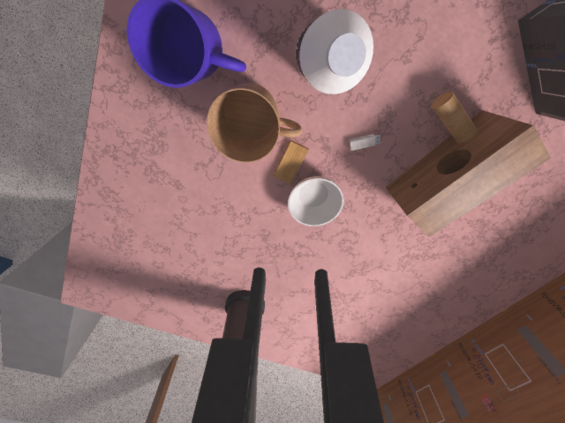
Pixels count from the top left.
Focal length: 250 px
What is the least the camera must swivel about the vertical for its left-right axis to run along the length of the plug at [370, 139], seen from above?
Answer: 13 degrees.
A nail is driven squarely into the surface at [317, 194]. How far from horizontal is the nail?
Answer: 90 degrees.
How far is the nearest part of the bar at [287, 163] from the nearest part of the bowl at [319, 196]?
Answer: 10 mm.
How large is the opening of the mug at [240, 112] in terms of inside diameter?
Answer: 80 mm.
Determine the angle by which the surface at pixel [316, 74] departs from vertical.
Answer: 36 degrees.
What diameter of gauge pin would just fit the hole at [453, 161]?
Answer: 43 mm.
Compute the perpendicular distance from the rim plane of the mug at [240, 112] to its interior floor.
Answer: 83 mm.
